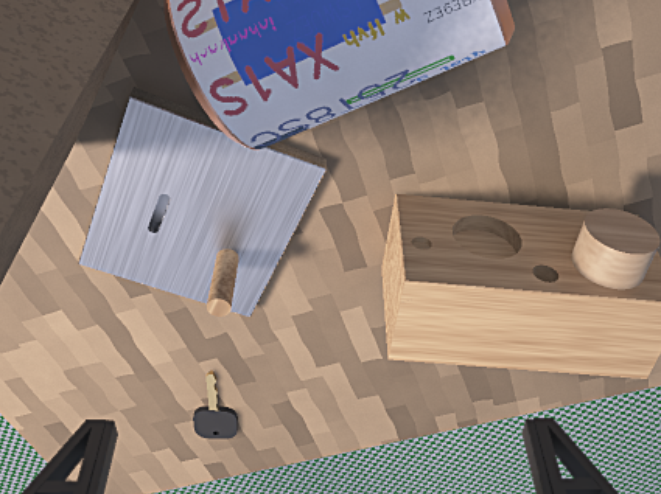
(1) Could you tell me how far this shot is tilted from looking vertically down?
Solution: 39°
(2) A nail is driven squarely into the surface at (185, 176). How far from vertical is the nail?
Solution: 0°
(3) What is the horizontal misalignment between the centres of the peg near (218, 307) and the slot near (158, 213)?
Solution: 1.7 in
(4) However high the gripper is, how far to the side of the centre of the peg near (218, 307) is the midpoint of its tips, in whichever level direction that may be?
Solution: 6.1 in
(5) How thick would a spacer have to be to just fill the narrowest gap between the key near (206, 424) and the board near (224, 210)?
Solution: 2.3 in
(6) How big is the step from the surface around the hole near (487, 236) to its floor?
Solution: 0.4 in
